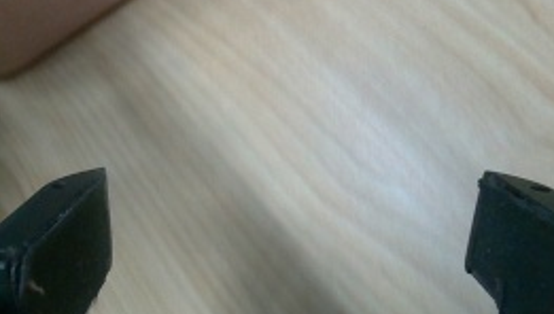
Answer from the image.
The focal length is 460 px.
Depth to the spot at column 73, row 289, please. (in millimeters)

71 millimeters.

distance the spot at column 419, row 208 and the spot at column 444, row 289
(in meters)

0.028 meters.

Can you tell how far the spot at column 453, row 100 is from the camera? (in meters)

0.177 meters.

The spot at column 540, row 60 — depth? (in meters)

0.179 meters.

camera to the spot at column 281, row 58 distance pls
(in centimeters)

20.2 centimeters.

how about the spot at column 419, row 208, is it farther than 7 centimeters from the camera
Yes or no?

Yes.

